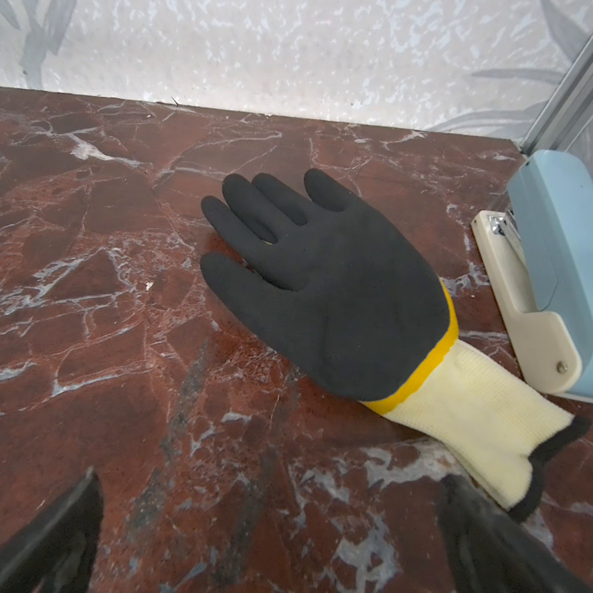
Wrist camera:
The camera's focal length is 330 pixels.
Prompt: Does the blue stapler seen at (573, 287) lie on the left-hand or right-hand side of the gripper? Reply in plain English.
Response: To bring the tool in line with the blue stapler seen at (573, 287), nudge it right.

Prompt: Project the fingertip-to-blue stapler seen at (573, 287) vector onto the approach axis: how long is it? Reply in plain English.
Response: The along-axis distance from the fingertips to the blue stapler seen at (573, 287) works out to 96 mm.

Prompt: Based on the hand-eye camera, up or down to aim at the blue stapler seen at (573, 287)? Reply in plain English.
Response: In the wrist camera image, pointing straight at the blue stapler seen at (573, 287) requires the gripper to move up.

